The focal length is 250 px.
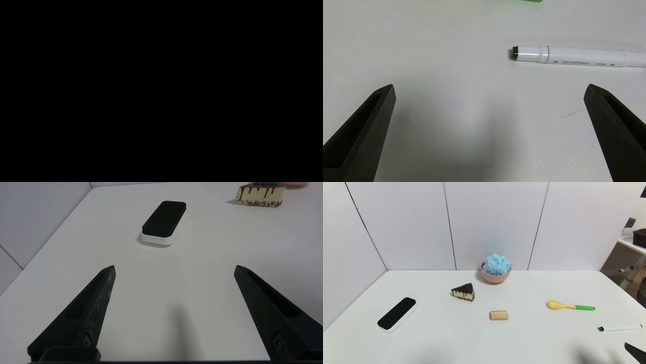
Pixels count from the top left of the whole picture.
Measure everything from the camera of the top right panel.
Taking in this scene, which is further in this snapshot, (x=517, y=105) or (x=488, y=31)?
(x=488, y=31)

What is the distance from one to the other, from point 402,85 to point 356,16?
11.1 centimetres

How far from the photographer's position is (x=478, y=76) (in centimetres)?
26.7

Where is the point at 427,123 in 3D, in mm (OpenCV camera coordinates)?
(-56, 32, 241)

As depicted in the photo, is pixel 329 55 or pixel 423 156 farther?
pixel 329 55

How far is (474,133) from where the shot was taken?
24.1 centimetres

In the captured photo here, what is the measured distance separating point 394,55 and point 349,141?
20.3 centimetres

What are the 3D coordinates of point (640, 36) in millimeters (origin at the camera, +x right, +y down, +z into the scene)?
(182, -63, 305)

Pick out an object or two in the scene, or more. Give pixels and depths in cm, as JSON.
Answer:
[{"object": "white marker", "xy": [584, 56], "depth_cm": 27.3}]

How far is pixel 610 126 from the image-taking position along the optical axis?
9.8 cm

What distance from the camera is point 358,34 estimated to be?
0.278m

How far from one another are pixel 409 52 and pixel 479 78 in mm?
84

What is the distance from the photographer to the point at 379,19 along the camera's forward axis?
0.288 meters

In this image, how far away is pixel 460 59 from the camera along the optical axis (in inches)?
10.77

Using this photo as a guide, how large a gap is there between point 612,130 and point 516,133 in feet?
0.495

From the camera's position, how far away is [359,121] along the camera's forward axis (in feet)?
0.295

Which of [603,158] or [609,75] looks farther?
[609,75]

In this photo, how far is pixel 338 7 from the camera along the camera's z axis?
0.292m
